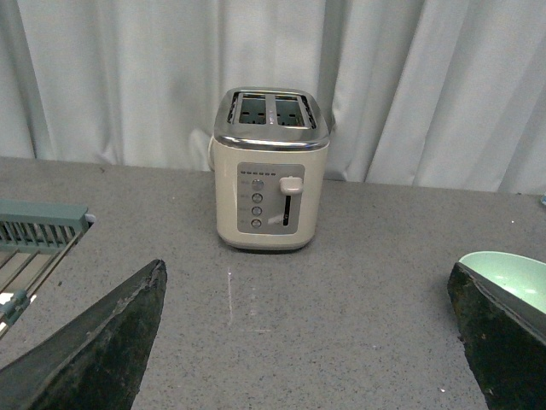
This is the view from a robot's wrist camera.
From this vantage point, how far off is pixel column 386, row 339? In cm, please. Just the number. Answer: 40.0
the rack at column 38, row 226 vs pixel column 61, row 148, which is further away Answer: pixel column 61, row 148
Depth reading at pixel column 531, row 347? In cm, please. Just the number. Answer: 7.0
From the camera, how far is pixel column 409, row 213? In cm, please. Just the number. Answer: 63.8
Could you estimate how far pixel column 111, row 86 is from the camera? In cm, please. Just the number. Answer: 65.7
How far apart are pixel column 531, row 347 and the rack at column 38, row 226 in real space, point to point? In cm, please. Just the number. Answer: 69.1
